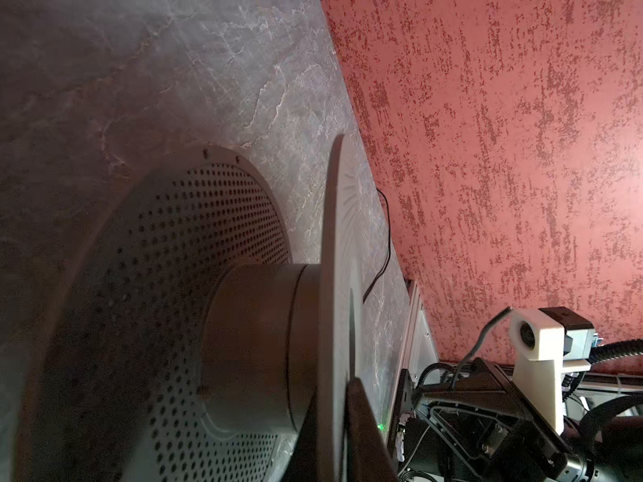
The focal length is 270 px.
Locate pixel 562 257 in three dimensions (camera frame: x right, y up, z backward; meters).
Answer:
(0.457, -0.029, -0.484)

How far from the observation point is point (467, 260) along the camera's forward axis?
565 millimetres

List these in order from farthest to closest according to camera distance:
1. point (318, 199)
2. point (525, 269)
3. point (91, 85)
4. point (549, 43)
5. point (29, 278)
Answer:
point (525, 269), point (549, 43), point (318, 199), point (91, 85), point (29, 278)

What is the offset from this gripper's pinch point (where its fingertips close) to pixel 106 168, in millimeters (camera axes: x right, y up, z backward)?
(-116, 86, -54)

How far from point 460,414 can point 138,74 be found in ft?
1.10

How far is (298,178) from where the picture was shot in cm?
29.0

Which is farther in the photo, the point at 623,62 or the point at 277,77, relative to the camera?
the point at 623,62

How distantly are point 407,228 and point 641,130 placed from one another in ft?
1.22

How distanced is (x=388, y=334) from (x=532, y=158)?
365 millimetres

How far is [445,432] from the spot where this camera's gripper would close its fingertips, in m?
0.20

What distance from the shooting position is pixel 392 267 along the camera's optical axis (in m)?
0.52

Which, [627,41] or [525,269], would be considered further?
[525,269]

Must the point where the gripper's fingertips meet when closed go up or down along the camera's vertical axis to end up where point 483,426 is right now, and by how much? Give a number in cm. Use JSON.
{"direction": "down", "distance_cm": 9.8}

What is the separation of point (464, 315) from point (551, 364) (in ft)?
1.57

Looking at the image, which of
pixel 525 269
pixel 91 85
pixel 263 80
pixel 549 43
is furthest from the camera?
pixel 525 269

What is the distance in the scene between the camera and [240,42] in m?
0.24

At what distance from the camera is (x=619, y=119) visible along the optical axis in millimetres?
362

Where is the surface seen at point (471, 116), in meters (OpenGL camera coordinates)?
(0.250, 0.193, -0.433)

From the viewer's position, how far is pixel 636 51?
0.33 meters

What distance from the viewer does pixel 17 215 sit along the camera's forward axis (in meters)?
0.12

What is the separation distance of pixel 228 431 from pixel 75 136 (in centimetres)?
15.0

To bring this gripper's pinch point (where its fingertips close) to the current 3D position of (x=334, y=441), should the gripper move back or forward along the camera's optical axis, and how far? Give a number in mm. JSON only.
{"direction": "back", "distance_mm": 33}

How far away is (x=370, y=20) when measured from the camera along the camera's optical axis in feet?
1.41

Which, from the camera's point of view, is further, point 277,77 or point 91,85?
point 277,77

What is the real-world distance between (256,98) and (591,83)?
1.509 ft

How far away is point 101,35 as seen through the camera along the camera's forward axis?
153 millimetres

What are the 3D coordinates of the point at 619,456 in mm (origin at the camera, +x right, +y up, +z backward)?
(235, -159, -200)
